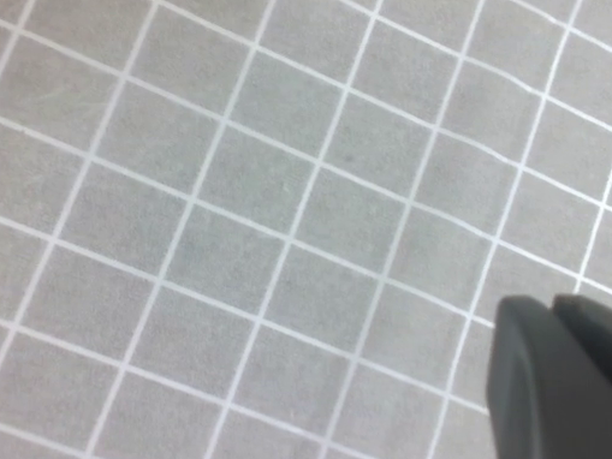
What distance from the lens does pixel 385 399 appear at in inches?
13.48

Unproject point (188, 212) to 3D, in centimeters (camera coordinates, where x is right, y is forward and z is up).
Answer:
(-5.3, 32.4, 0.8)

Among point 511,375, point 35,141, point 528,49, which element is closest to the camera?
point 511,375

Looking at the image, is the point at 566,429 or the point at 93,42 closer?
the point at 566,429

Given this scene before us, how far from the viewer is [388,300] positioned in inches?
13.66

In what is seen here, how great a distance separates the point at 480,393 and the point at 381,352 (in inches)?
2.11

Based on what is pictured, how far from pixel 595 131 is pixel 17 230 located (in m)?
0.290

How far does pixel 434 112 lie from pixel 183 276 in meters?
0.148

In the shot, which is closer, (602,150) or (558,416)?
(558,416)

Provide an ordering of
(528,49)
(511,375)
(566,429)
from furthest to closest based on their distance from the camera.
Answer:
(528,49) → (511,375) → (566,429)

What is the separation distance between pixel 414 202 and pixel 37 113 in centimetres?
17.9

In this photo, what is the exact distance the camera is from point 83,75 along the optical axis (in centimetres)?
31.6

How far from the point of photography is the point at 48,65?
1.026ft

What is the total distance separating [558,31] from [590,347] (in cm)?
32.7

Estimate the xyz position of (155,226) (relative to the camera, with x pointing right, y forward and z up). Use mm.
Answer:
(-67, 320, 1)

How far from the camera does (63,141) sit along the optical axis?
312 mm

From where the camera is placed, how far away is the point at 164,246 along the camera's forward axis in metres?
0.320

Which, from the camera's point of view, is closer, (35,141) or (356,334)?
(35,141)

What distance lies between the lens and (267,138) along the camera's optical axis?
33.7 centimetres

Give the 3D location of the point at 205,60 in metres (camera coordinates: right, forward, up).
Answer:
(-0.047, 0.332, 0.078)

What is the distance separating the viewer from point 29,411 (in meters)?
0.300

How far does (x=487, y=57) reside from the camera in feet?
1.222

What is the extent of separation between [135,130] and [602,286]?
24.6cm
